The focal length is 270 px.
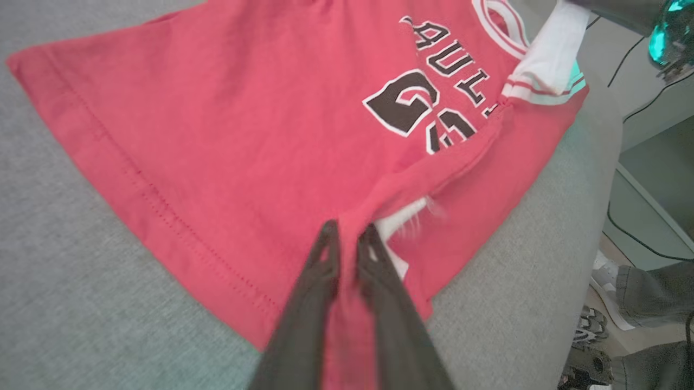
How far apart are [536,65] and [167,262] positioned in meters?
0.297

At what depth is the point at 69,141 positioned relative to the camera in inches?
4.58

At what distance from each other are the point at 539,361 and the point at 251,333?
0.181 m

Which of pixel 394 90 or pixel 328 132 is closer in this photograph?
pixel 328 132

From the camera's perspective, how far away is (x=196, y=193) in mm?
123

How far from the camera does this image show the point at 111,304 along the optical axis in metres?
0.098

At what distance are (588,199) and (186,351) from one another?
34.3 cm

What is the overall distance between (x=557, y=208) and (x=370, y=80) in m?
0.191

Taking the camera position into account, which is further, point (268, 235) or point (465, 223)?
point (465, 223)

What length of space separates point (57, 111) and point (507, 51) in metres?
0.360

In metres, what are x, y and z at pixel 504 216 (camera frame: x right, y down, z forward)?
(0.108, 0.006, 0.181)

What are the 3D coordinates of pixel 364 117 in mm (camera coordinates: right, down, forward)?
(11, -60, 176)

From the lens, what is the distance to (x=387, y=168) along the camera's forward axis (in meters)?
0.164

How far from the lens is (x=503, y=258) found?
179 mm

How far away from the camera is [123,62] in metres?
0.142

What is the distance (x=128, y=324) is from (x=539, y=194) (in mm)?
277

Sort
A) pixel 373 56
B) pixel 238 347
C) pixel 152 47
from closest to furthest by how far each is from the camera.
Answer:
pixel 238 347 < pixel 152 47 < pixel 373 56

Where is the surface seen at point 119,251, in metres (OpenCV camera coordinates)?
(-0.094, 0.018, 0.106)

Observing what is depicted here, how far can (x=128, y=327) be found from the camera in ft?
0.320

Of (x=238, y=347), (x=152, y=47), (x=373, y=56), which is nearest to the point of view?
(x=238, y=347)

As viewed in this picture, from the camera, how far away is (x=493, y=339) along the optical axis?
156 mm

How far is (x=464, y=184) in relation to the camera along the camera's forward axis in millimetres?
170

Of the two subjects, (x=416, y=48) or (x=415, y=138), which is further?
(x=416, y=48)
